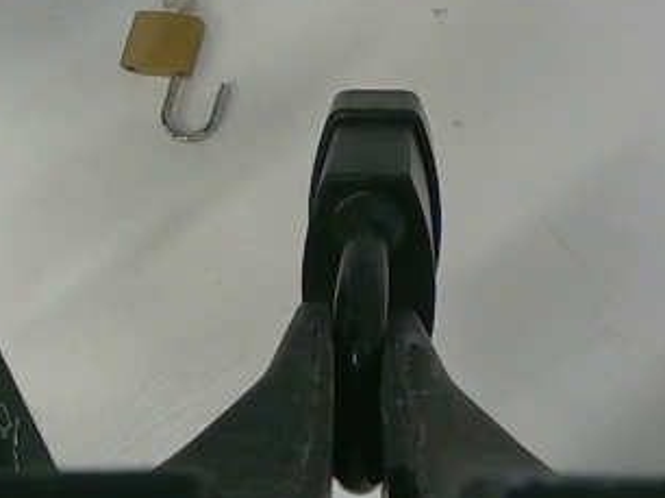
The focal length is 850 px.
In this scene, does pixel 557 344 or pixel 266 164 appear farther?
pixel 266 164

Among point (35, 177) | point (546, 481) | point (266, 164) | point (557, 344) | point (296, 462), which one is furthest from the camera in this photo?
point (35, 177)

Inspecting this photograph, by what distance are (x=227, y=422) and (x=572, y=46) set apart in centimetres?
33.7

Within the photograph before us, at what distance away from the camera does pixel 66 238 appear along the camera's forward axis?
0.421 metres

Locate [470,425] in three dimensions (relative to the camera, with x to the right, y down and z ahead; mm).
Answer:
(15, 19, 93)

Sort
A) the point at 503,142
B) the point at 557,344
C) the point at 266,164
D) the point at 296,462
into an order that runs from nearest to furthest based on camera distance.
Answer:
1. the point at 296,462
2. the point at 557,344
3. the point at 503,142
4. the point at 266,164

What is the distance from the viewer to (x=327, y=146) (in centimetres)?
17.0

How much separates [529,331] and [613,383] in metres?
0.040

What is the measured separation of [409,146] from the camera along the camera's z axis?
165 mm

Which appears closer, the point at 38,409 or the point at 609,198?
the point at 609,198

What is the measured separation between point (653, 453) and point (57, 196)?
0.300 m

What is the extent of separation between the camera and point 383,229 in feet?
0.494

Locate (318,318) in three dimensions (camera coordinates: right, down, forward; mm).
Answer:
(-2, 11, 136)

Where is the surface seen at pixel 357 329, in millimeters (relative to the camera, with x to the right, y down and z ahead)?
(4, 12, 131)

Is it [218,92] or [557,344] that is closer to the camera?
[557,344]

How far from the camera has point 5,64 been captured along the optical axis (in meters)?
0.463

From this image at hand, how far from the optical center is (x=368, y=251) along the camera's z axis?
144 millimetres

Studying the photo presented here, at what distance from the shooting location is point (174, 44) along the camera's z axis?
429mm

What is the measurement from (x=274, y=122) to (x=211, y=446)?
0.336 metres

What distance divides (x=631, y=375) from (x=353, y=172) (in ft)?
0.744

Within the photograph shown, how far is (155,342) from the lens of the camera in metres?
0.393

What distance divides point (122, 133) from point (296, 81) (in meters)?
0.092

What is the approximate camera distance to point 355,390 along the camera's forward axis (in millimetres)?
121
